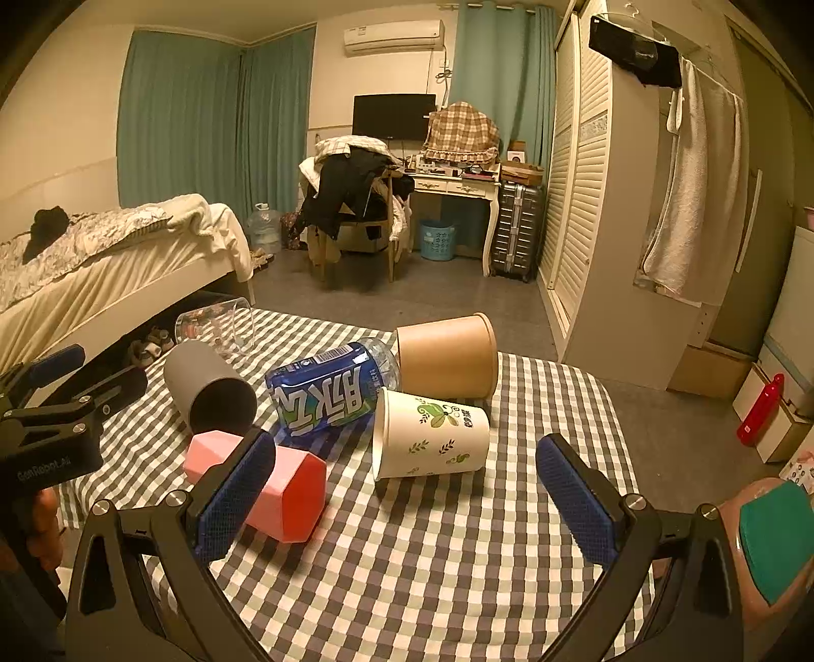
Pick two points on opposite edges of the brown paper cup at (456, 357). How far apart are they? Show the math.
Real size ≈ 9.0 cm
Edge pixels: (399, 362), (496, 354)
Apparent size = √((496 - 399)² + (362 - 354)²) = 97 px
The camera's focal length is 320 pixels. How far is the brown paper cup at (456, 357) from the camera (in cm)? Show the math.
Depth = focal length × real size / apparent size = 320 × 9.0 / 97 = 29.7 cm
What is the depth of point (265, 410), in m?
0.294
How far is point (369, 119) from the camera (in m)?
2.270
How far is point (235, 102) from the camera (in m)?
2.364
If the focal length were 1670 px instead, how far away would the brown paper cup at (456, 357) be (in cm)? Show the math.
Depth = focal length × real size / apparent size = 1670 × 9.0 / 97 = 154.9 cm
